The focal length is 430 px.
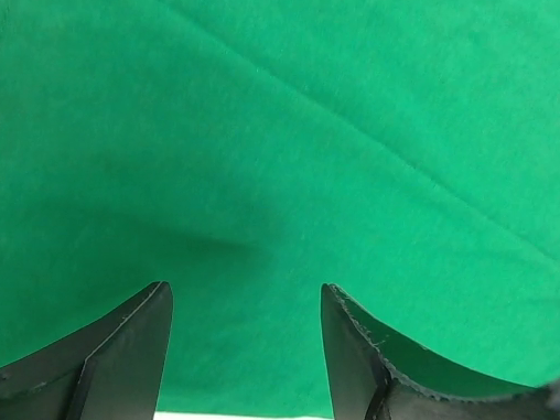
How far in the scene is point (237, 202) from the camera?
0.534ft

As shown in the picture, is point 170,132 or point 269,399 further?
point 269,399

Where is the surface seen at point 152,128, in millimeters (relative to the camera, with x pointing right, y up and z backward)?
(-42, 27, -142)

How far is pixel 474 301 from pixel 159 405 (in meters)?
0.17

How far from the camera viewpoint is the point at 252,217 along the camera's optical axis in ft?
0.55

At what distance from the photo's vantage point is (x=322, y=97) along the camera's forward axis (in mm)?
166

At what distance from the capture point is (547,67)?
0.22 m

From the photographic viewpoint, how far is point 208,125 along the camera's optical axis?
15.0 centimetres

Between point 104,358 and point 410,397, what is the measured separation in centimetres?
5.8

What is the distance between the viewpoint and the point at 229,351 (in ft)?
0.59

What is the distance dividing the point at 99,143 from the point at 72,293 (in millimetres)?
53

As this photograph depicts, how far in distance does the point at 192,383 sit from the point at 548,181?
215mm

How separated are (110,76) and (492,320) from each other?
239 millimetres

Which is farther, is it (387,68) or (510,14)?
(510,14)

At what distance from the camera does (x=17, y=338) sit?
0.14 m

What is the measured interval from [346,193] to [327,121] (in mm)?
32

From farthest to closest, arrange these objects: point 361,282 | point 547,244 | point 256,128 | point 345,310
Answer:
point 547,244
point 361,282
point 256,128
point 345,310

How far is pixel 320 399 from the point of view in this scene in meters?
0.21

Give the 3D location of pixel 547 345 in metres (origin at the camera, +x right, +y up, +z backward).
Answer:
(0.178, -0.090, -0.286)

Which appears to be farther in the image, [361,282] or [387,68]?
[361,282]

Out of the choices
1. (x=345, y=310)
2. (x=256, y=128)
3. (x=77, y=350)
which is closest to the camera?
(x=77, y=350)

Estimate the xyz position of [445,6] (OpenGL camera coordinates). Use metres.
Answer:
(0.068, 0.084, -0.180)

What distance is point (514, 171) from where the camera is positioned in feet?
0.74
